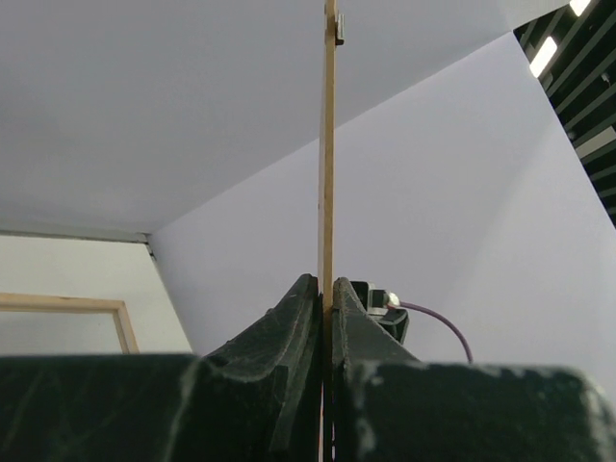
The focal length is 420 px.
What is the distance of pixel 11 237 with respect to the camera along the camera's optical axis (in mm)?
681

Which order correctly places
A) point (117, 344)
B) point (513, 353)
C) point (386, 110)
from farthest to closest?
point (386, 110) > point (513, 353) > point (117, 344)

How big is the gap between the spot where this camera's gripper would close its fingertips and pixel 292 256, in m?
0.800

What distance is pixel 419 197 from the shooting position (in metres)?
0.895

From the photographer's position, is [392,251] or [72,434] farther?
[392,251]

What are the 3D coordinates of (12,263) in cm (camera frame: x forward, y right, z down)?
(65.5, -44.2, 4.9)

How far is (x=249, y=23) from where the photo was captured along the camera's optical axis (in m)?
0.532

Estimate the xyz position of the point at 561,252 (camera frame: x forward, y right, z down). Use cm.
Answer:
(82.1, 52.8, 4.5)

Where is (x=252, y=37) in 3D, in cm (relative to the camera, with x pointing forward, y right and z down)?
(55.7, -7.1, -25.5)

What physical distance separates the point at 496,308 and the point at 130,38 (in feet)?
2.579

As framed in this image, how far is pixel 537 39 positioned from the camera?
2621 mm

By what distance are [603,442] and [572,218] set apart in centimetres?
95.7

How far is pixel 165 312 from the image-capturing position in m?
0.925

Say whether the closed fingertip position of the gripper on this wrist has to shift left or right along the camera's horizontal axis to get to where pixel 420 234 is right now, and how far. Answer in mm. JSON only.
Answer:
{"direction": "right", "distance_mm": 237}

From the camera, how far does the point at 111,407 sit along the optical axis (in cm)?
3.2

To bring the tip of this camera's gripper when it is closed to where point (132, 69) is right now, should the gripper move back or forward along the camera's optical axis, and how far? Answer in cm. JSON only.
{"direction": "forward", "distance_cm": 36.9}

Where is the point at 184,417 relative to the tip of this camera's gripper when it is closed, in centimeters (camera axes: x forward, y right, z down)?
(-11.4, -1.7, -0.3)

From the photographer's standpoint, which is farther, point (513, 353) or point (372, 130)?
point (372, 130)

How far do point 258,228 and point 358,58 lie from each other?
43.8 centimetres

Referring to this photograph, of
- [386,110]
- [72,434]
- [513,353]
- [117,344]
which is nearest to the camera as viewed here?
[72,434]

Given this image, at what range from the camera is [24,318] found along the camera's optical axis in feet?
2.030

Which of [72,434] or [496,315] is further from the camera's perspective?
[496,315]

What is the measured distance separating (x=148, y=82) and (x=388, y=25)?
1.239 ft

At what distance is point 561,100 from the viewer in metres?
2.422

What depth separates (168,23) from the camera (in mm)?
481

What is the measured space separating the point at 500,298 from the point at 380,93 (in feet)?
1.656

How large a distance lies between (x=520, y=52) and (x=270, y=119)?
1.883ft
